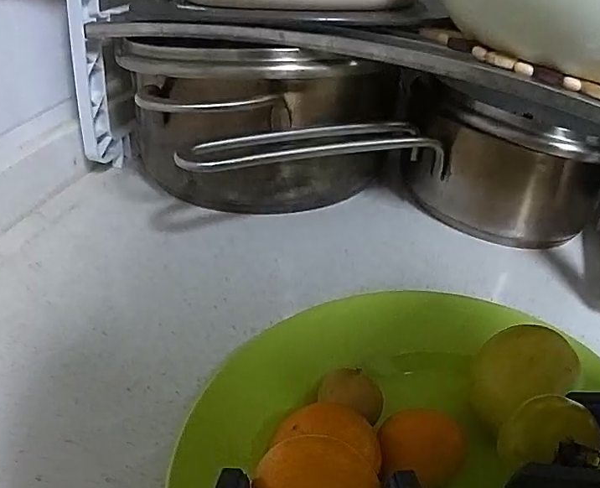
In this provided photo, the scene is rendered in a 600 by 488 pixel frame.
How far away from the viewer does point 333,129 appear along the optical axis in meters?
0.301

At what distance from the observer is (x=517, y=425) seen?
0.397ft

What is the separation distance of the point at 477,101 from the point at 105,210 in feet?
0.841

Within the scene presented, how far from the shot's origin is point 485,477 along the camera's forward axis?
0.183m

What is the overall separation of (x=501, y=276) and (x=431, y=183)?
7.9 cm

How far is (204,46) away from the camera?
28.8 centimetres

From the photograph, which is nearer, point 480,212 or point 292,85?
point 292,85

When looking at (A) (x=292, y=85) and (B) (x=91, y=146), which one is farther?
(B) (x=91, y=146)

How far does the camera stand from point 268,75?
0.274 metres

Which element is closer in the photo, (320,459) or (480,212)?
(320,459)

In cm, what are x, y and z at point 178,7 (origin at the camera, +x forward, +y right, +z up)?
(30.6, -7.8, 15.7)

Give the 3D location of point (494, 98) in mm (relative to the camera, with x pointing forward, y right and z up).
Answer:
(300, 119, 96)

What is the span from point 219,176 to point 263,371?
0.502ft

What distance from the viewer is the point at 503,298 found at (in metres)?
0.288

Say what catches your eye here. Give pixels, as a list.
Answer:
- green plate [490,320]

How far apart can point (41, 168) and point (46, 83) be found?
66 millimetres

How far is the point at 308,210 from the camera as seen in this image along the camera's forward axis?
35.2 cm

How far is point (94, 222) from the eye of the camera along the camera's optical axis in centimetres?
33.6
